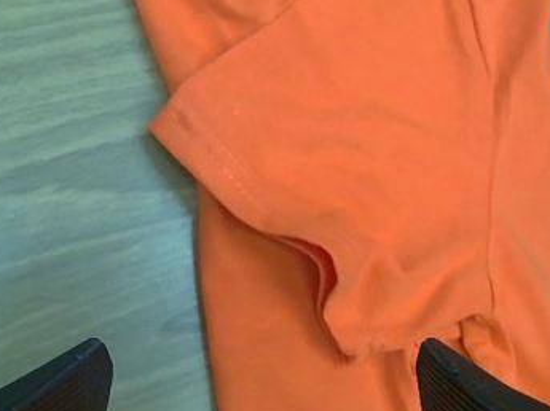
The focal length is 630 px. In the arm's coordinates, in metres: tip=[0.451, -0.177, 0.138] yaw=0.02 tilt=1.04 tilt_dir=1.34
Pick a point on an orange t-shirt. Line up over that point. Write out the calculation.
Orange t-shirt: at (365, 117)
Spot straight below the gripper: (158, 351)
Error right in the image ≈ 0.089 m
Error up in the image ≈ 0.107 m
Image right, in the arm's axes = (cos(yaw), sin(yaw)) = (cos(0.02), sin(0.02)) = (1.000, 0.020)
Image up, in the arm's axes = (-sin(yaw), cos(yaw)) = (-0.020, 1.000)
Move = error right × image right + error up × image up = 0.089 × (1.000, 0.020) + 0.107 × (-0.020, 1.000) = (0.087, 0.109) m
Target = tip + move = (0.451, -0.177) + (0.087, 0.109) = (0.538, -0.068) m
Distance to move = √(0.087² + 0.109²) = 0.139 m
Lined up to begin with (within 0.02 m)? 0.139 ≥ 0.02, so no
